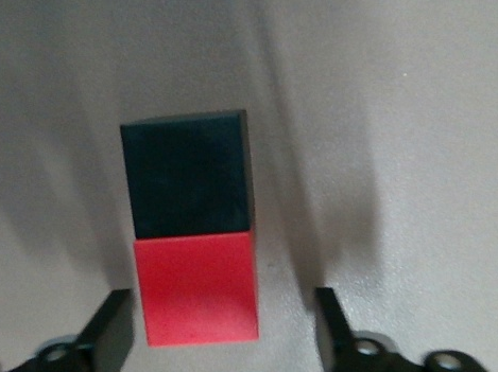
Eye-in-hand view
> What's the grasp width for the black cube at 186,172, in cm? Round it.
3 cm
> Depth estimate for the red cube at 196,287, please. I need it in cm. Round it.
12 cm
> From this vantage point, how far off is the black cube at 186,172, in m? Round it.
0.12 m
